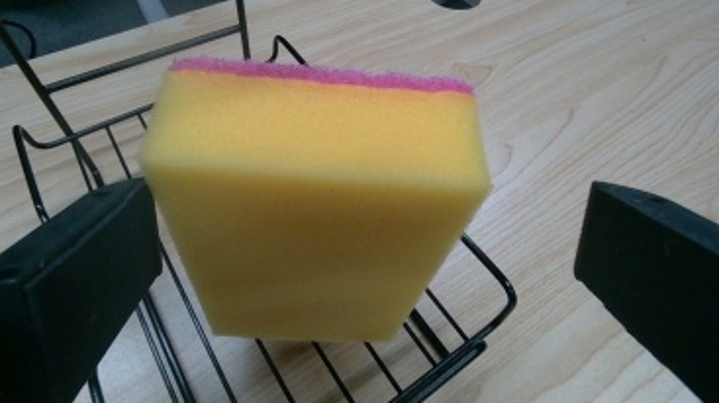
Determine whether the sponge is narrower than 50 millimeters. True or false? False.
i need the depth for the sponge
[millimeters] Digits only. 83
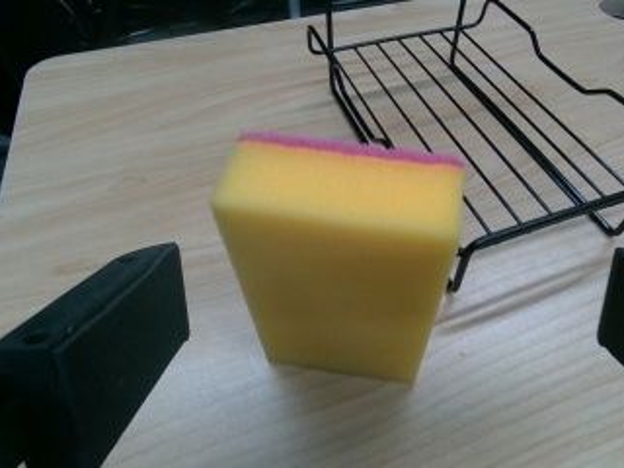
i need the depth for the rack
[millimeters] Digits only. 333
